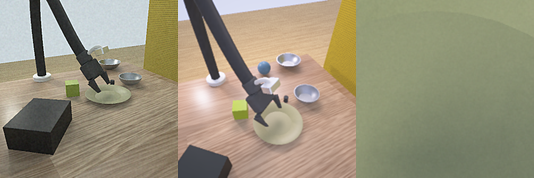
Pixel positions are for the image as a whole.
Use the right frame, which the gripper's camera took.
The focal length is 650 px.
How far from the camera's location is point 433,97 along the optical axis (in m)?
0.169

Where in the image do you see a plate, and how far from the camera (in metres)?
[441, 79], 0.170 metres

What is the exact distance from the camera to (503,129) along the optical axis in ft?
0.545

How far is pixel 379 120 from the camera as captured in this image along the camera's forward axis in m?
0.168

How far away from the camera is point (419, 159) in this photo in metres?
0.165

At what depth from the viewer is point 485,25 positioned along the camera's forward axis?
0.174 m

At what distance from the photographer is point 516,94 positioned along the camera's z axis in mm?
169
